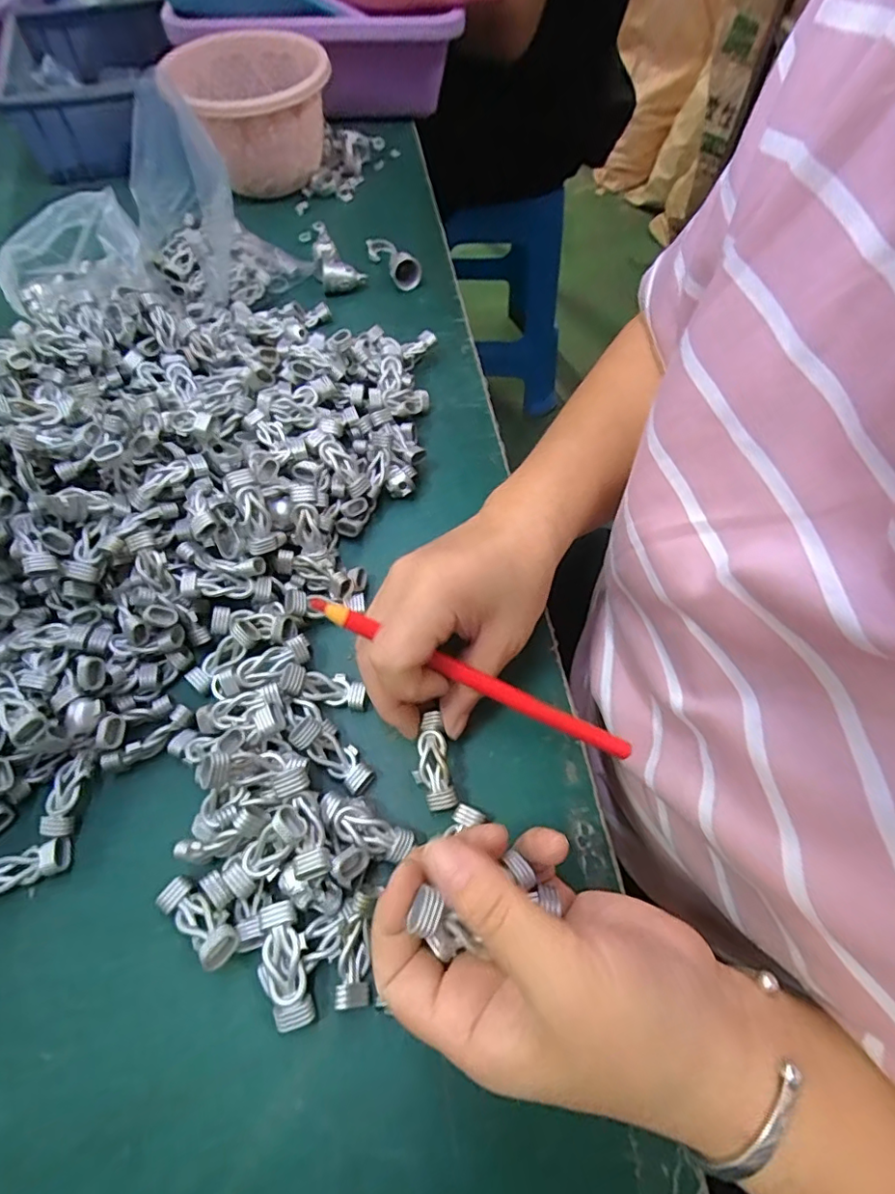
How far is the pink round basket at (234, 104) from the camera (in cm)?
53.3
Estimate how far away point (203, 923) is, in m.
0.232
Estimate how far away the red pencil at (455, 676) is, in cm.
26.2
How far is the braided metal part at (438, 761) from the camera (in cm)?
27.0
